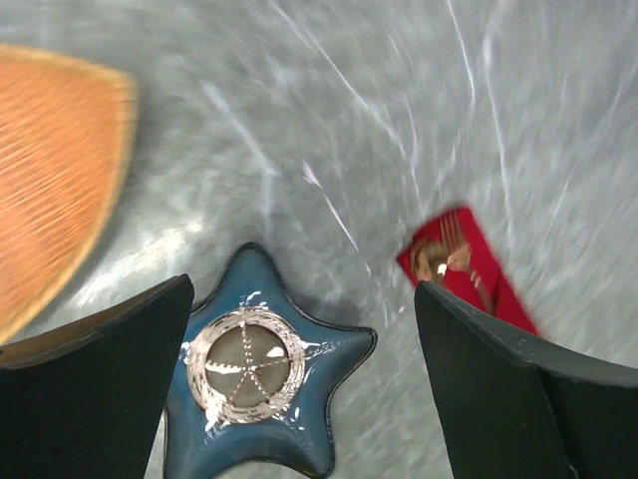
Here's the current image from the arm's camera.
How far laterally do the gripper fingers have to travel to be aligned with the fork located at (453, 239)?
1. left by 13.9 cm 2. right by 13.9 cm
-> 2.
How far ahead along the tool axis is the fork located at (453, 239) from the TCP?
1. 17.0 cm 2. 12.0 cm
-> 1.
